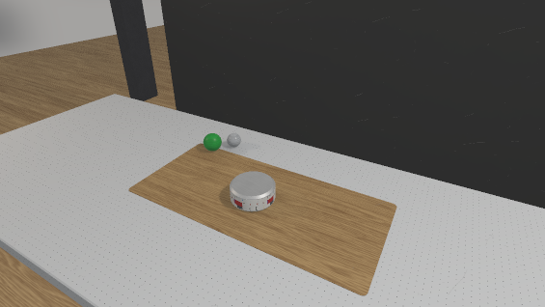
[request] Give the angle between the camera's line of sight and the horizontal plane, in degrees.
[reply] 31°
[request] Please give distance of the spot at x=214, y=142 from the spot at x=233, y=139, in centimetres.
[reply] 4.8 centimeters
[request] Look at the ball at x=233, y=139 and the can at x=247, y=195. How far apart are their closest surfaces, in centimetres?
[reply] 14.7 centimeters
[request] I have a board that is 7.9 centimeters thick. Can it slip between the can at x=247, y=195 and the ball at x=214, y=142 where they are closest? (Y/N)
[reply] Y
